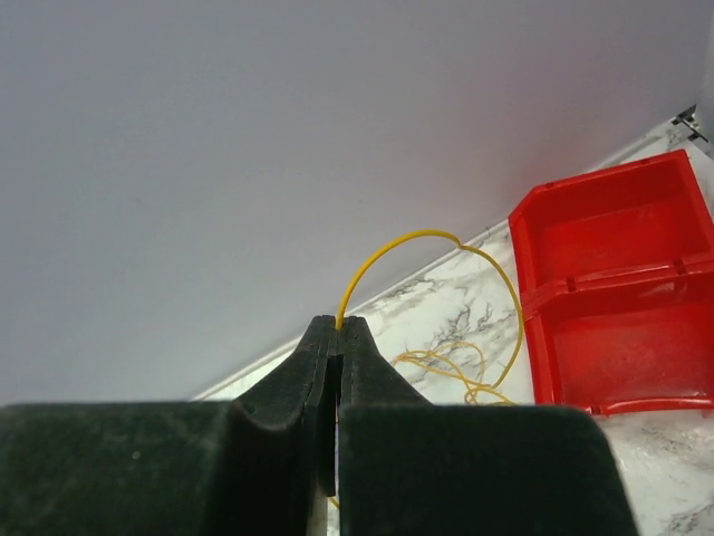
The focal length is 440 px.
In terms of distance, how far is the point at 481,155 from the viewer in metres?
0.479

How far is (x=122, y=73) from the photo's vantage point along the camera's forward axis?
30.7 cm

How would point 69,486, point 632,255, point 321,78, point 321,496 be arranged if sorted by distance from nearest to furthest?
point 69,486 < point 321,496 < point 321,78 < point 632,255

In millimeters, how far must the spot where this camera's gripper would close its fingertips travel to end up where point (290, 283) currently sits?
416

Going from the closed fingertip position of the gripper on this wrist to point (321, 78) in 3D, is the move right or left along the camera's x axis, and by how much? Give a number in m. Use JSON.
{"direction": "left", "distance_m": 0.025}

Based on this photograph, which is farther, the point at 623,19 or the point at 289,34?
the point at 623,19

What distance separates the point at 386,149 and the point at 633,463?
382 millimetres

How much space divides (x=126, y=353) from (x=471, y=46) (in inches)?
21.26

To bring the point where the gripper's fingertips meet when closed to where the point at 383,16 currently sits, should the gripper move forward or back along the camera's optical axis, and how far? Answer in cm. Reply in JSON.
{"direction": "forward", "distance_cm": 18.1}

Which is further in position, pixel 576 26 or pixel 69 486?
pixel 576 26

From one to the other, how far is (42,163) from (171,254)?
0.144m

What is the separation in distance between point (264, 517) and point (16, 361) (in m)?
0.620

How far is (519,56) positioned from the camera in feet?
1.291

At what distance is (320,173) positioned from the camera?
0.431 m

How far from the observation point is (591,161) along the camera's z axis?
54.3 cm

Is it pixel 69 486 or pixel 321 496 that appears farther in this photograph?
pixel 321 496

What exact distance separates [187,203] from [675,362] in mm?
494

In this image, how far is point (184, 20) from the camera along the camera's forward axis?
29.3 centimetres

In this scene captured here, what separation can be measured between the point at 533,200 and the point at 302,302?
1.046 ft

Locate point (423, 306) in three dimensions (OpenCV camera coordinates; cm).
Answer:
(8.4, 4.8, 58.2)

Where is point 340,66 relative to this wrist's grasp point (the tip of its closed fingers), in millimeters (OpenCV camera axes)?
(-9, -184, 202)

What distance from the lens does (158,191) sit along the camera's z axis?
392 mm

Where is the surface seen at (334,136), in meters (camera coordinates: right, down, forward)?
(-0.024, -0.123, 0.403)

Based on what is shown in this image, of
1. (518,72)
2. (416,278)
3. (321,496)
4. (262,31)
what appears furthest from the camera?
(416,278)

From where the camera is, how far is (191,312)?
543 millimetres

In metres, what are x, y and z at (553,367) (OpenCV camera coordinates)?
(0.199, 0.100, 0.447)

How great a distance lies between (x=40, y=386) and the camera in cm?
57.1
